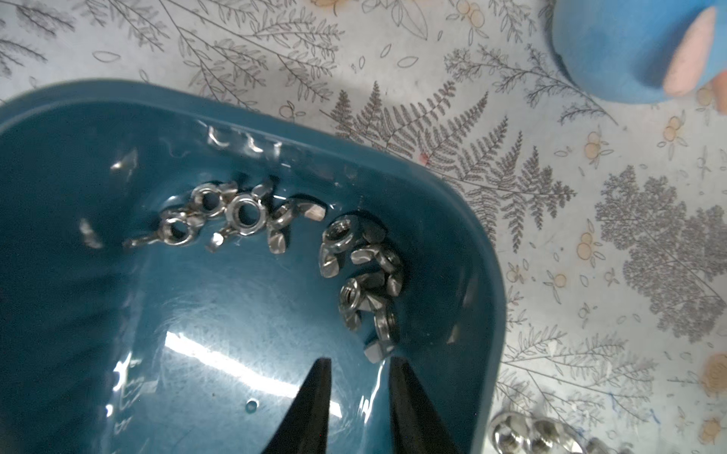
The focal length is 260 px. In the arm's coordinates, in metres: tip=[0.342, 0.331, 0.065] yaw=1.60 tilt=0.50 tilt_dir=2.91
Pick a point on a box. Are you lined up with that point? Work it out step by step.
Box: pixel (485, 251)
Spot straight below the gripper: (350, 330)
Gap right in the image ≈ 0.037 m
Gap up in the image ≈ 0.043 m
Image right, in the arm's axes = (cos(yaw), sin(yaw)) = (cos(1.60), sin(1.60)) = (-0.029, 1.000)
Image up, in the arm's axes = (-sin(yaw), cos(yaw)) = (-1.000, -0.029)
Move = gap right × image right + gap up × image up = 0.037 × (-0.029, 1.000) + 0.043 × (-1.000, -0.029) = (-0.044, 0.036) m
Target = tip + move = (0.342, 0.331) + (-0.044, 0.036) = (0.298, 0.367) m
Length of the move = √((-0.044)² + 0.036²) = 0.057 m
Lined up (within 0.02 m)? 0.057 ≥ 0.02, so no
